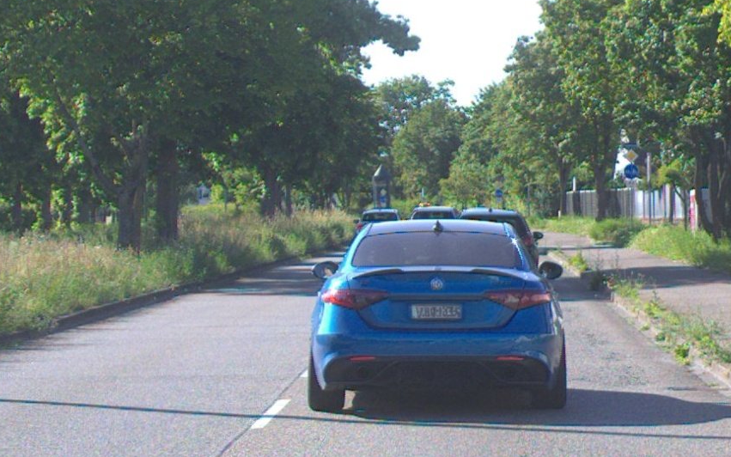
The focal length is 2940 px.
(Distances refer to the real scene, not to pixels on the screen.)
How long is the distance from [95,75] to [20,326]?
2347 cm

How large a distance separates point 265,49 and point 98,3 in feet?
14.9

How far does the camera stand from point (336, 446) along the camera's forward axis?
1857cm

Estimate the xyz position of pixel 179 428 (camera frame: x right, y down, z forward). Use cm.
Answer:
(-128, 137, 2034)

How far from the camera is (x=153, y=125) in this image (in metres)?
64.6

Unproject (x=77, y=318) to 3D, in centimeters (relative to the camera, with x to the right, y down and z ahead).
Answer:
(-343, 106, 3530)

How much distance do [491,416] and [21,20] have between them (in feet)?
126

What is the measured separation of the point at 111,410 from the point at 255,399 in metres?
1.57

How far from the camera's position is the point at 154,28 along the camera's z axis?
5623 cm

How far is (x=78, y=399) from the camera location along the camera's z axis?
76.1 feet

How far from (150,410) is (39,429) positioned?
2032 millimetres

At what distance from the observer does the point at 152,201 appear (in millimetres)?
60790

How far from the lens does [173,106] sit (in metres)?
59.2

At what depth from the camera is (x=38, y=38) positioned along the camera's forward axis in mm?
59103

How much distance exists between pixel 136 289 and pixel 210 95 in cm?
1679

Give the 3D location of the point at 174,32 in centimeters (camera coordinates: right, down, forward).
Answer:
(-383, -393, 5953)

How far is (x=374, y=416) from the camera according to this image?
69.4ft

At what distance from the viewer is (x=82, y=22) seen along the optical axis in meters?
65.7
